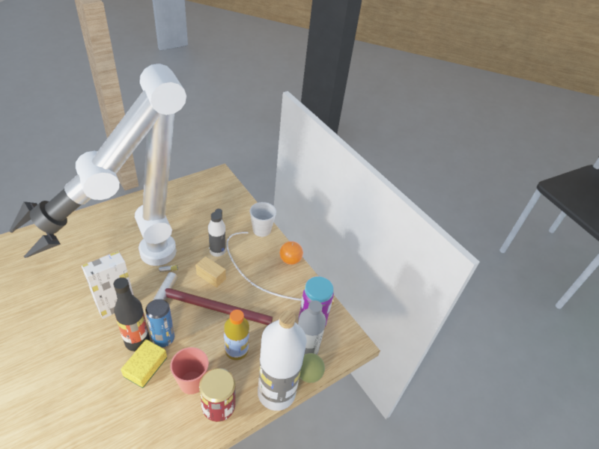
distance from camera to the bottle at pixel x=281, y=361 (m)? Around 0.90 m.
Tell me how far into the scene the spot at pixel x=362, y=203 sits, measured from the camera. Report lengths in m. It's about 1.43 m away.
Camera distance of the sponge at pixel x=144, y=364 (m)? Estimated at 1.06 m.
What is the true 3D distance from the sponge at pixel x=144, y=364 to the bottle at pixel x=281, y=361 (m)? They're about 0.36 m apart.
